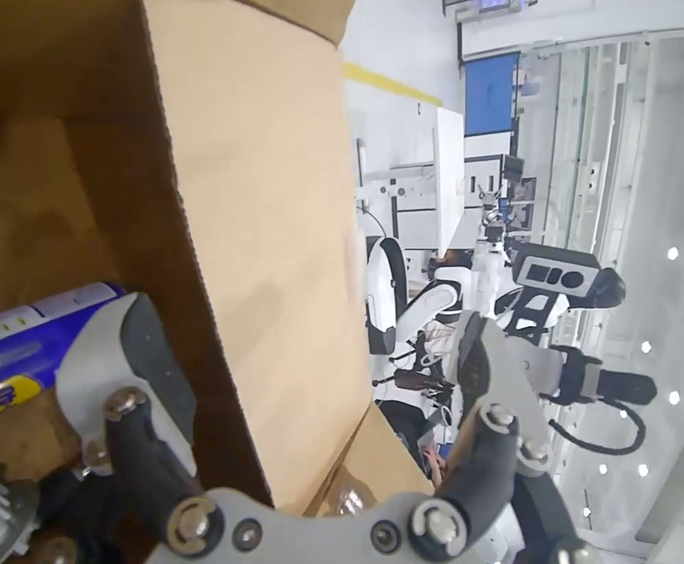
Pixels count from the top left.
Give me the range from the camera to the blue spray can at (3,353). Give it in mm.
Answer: 127 mm
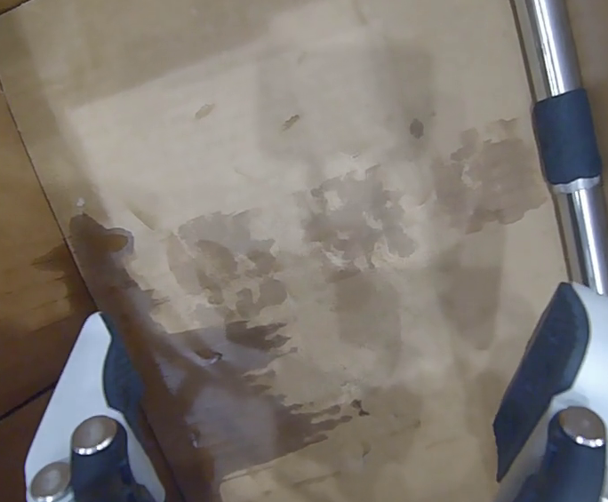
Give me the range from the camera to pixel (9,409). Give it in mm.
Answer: 144 mm
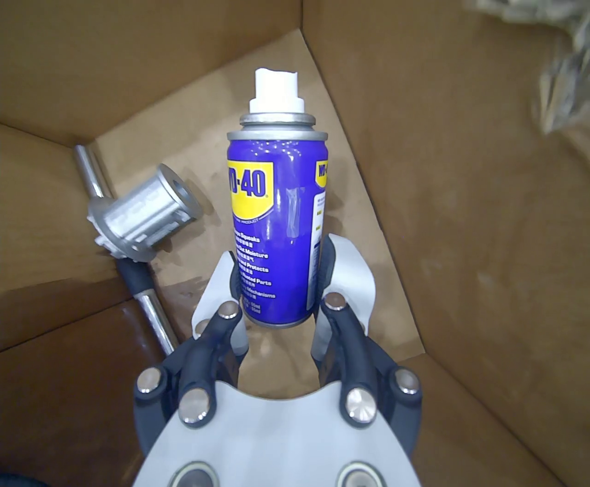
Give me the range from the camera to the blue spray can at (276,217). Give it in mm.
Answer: 88 mm
